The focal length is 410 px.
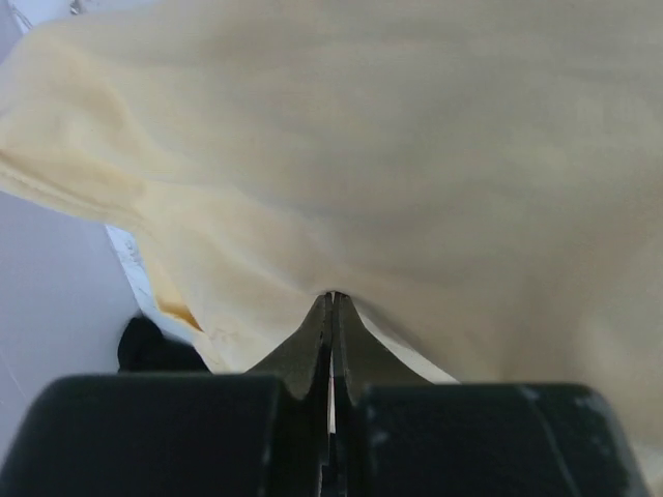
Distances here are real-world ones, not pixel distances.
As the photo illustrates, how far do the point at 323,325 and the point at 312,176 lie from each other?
0.049 m

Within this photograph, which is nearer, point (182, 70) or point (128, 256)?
point (182, 70)

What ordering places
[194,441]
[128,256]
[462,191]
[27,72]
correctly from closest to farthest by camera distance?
[194,441] → [462,191] → [27,72] → [128,256]

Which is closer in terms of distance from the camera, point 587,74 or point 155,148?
point 587,74

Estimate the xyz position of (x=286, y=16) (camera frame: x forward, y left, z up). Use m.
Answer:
(0.111, 0.014, 0.064)

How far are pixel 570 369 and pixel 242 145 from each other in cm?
12.2

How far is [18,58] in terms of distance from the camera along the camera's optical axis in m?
0.157

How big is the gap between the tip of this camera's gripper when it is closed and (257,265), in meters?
0.036

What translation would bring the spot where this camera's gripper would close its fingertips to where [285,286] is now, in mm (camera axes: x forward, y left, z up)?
(10, 19, 4)

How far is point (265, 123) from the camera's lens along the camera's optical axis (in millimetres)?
131

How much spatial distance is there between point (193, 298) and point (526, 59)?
0.171 metres

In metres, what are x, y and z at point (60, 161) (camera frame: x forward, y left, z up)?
(0.168, 0.116, 0.037)

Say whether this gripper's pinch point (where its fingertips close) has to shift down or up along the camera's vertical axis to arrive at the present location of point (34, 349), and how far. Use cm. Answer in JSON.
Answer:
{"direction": "down", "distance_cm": 4.2}

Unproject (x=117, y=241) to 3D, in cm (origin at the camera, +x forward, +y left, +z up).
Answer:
(26.1, 14.3, 0.5)

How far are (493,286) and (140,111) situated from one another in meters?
0.140

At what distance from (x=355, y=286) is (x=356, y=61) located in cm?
7.0

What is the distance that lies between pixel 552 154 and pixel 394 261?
5.4 cm

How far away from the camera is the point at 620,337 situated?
10.2cm

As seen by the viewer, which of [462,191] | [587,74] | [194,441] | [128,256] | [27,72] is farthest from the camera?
[128,256]

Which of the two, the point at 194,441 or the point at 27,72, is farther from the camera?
the point at 27,72

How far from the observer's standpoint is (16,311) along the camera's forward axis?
22.5 centimetres

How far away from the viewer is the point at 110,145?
165 millimetres

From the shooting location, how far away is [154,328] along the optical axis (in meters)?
0.305

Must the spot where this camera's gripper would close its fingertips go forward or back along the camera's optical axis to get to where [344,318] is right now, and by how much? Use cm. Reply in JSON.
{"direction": "back", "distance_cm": 3.6}

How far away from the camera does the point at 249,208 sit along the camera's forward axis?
0.499 ft

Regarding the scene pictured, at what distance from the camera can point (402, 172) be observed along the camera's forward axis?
114mm

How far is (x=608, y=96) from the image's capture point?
0.278 feet
